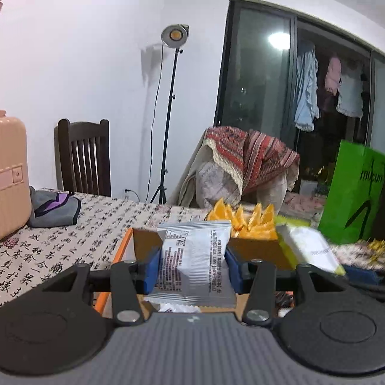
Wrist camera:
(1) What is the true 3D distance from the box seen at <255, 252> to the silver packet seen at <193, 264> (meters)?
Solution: approximately 0.247 m
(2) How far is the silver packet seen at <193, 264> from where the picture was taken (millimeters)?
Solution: approximately 131 mm
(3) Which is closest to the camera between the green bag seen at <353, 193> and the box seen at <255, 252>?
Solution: the box
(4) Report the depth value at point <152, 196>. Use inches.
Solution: approximately 71.2 in
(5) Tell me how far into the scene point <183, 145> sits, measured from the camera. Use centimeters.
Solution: approximately 173.2 cm
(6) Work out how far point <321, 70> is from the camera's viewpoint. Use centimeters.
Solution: approximately 208.6 cm
